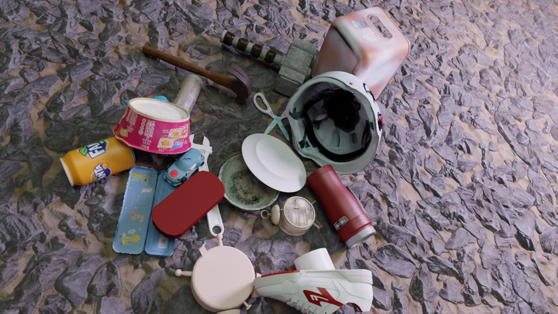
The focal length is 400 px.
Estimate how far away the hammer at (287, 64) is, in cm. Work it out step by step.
Edges: (211, 31), (316, 49)
Actual size across the line of sight ≈ 31.3 cm
Size in the image = √((316 - 211)² + (49 - 31)²) = 107 px
Distance = focal length × actual size / size in the image = 400 × 31.3 / 107 = 117.0 cm
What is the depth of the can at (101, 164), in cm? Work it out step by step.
Edges: (64, 172), (132, 149)
Actual size across the line of sight ≈ 15.8 cm
Size in the image = √((132 - 64)² + (172 - 149)²) = 72 px
Distance = focal length × actual size / size in the image = 400 × 15.8 / 72 = 87.8 cm
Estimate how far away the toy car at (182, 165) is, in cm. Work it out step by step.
Edges: (168, 182), (200, 151)
Actual size across the line of sight ≈ 10.5 cm
Size in the image = √((200 - 168)² + (182 - 151)²) = 45 px
Distance = focal length × actual size / size in the image = 400 × 10.5 / 45 = 93.3 cm
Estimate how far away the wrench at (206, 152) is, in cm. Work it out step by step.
Edges: (193, 135), (215, 237)
Actual size across the line of sight ≈ 25.2 cm
Size in the image = √((215 - 193)² + (237 - 135)²) = 104 px
Distance = focal length × actual size / size in the image = 400 × 25.2 / 104 = 96.9 cm
